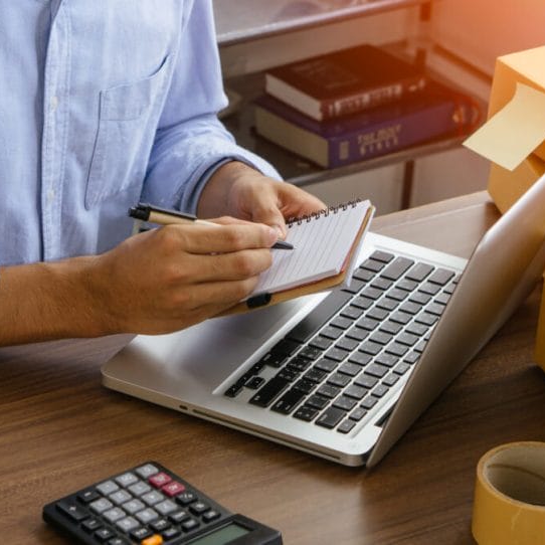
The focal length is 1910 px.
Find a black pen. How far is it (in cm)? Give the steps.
Position in the image: (179, 217)
Endpoints: (128, 209), (291, 246)
Apparent size = sqrt((291 - 128)**2 + (246 - 209)**2) = 167 px
True size ~ 12.2 cm
Distance = focal length * true size / apparent size = 1910 * 12.2 / 167 = 139.5 cm
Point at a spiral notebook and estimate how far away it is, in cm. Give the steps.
Position in the image: (313, 254)
Endpoints: (225, 313), (371, 205)
Apparent size = sqrt((371 - 225)**2 + (313 - 205)**2) = 182 px
True size ~ 12.9 cm
Distance = focal length * true size / apparent size = 1910 * 12.9 / 182 = 135.4 cm
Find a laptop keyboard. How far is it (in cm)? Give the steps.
Position in the image: (352, 345)
Endpoints: (269, 409), (447, 268)
Apparent size = sqrt((447 - 269)**2 + (409 - 268)**2) = 227 px
True size ~ 16.2 cm
Distance = focal length * true size / apparent size = 1910 * 16.2 / 227 = 136.3 cm
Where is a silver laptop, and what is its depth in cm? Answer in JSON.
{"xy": [367, 329], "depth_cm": 138.9}
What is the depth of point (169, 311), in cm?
135.6
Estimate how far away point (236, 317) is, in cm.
140.8
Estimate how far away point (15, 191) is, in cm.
158.0
